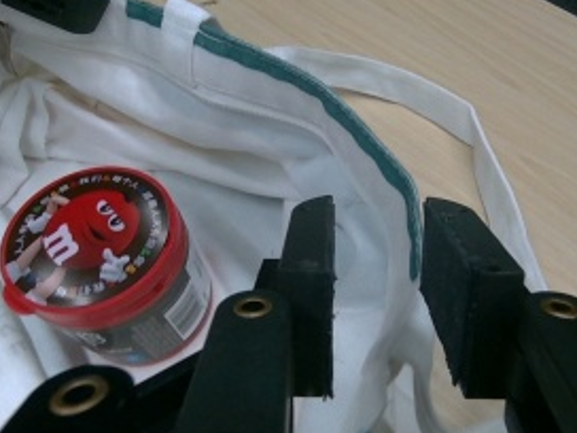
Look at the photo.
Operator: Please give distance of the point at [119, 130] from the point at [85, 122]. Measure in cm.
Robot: 2.1 centimetres
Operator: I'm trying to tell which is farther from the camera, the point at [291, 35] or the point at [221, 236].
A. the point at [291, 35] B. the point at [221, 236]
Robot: A
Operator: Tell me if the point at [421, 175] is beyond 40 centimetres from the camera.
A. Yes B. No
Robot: B
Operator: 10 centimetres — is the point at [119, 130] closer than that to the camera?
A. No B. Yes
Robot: A
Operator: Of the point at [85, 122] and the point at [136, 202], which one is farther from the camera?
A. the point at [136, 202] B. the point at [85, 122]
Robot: B
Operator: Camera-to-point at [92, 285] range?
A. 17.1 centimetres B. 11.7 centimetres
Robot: A
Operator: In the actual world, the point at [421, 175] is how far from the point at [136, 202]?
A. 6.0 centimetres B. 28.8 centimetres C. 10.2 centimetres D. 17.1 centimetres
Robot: D
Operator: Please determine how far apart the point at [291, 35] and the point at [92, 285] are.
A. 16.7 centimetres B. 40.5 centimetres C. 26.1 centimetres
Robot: C
